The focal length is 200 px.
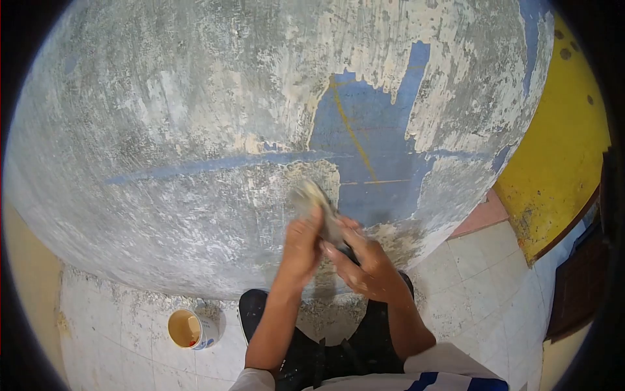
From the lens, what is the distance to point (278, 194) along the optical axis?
0.945 ft

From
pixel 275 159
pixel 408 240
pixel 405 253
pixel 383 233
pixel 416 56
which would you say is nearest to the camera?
pixel 416 56

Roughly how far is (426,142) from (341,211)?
0.177 meters

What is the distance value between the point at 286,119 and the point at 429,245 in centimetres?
59.0

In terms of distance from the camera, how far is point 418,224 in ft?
1.366

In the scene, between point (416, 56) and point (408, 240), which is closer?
point (416, 56)

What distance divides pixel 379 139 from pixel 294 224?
164 mm

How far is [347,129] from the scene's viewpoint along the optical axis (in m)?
0.213

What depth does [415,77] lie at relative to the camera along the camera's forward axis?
16.3 cm

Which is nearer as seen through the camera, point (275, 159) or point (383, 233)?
point (275, 159)

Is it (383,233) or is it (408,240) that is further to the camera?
(408,240)

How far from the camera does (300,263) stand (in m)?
0.268

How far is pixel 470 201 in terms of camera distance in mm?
375

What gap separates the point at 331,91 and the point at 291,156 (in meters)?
0.092

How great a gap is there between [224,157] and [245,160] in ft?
0.084

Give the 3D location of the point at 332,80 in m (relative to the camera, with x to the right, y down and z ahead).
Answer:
(0.021, -0.110, 0.166)

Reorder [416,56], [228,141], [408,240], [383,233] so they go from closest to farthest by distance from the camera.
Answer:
[416,56] → [228,141] → [383,233] → [408,240]

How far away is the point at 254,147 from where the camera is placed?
0.218 metres

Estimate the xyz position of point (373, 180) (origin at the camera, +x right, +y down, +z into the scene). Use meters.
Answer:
(0.093, -0.025, 0.286)

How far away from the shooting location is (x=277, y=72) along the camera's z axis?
0.505 ft

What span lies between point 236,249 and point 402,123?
400 millimetres

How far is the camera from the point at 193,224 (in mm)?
324

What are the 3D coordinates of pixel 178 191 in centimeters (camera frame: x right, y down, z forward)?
(-19.5, -0.9, 25.1)
